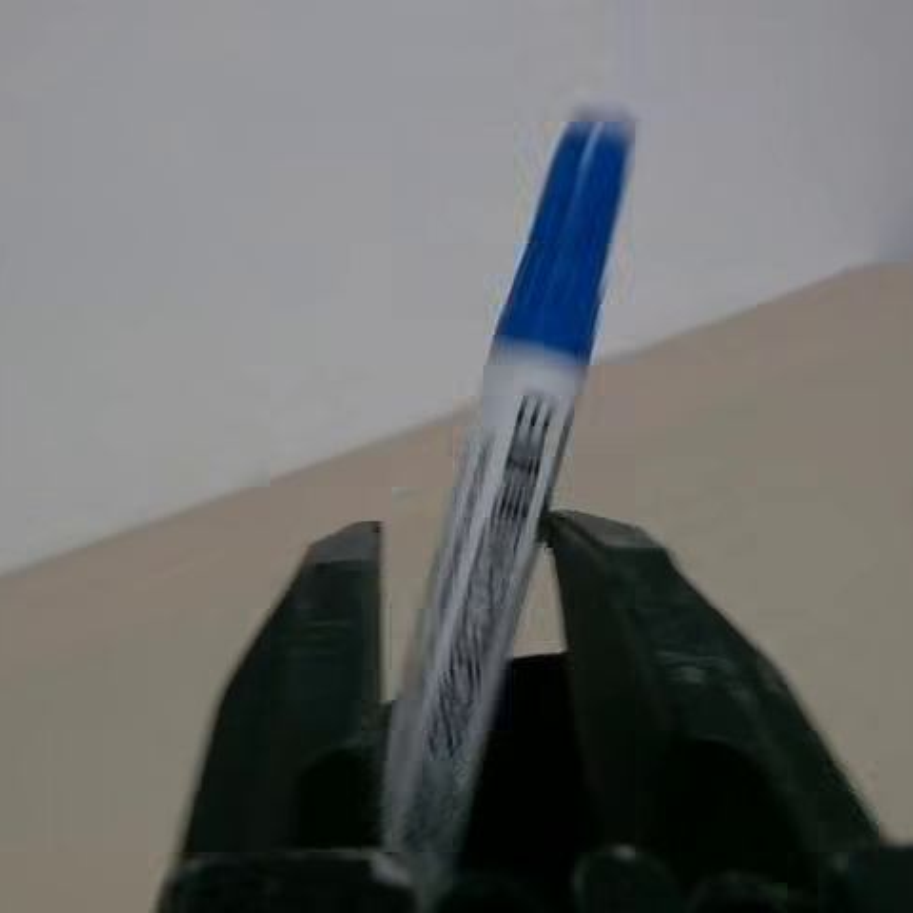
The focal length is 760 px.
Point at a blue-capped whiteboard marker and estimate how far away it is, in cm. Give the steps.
Location: (444, 708)
Edges: (456, 487), (542, 510)
Apparent size = √((542 - 456)² + (510 - 487)²) = 89 px
Physical size ≈ 1.2 cm
Depth = focal length × physical size / apparent size = 760 × 1.2 / 89 = 10.2 cm
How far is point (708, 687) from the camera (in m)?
0.07
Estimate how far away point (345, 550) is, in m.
0.10
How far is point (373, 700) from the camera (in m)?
0.07
